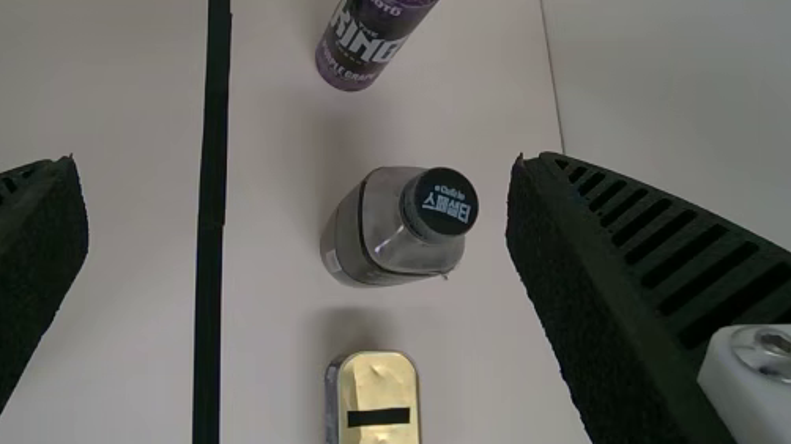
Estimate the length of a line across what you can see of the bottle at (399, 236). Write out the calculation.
Physical span ≈ 7.0 cm
Opposite edges: (399, 167), (399, 282)
Apparent span = 282 - 167 = 115 px
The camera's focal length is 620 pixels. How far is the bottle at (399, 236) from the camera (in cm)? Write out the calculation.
Distance from the camera = focal length · physical span / apparent span = 620 · 7.0 / 115 = 37.7 cm
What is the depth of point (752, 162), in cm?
38.7
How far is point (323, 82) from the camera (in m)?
0.521
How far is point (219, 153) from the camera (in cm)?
47.7
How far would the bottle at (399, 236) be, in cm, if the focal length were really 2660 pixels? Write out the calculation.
Distance from the camera = focal length · physical span / apparent span = 2660 · 7.0 / 115 = 161.9 cm
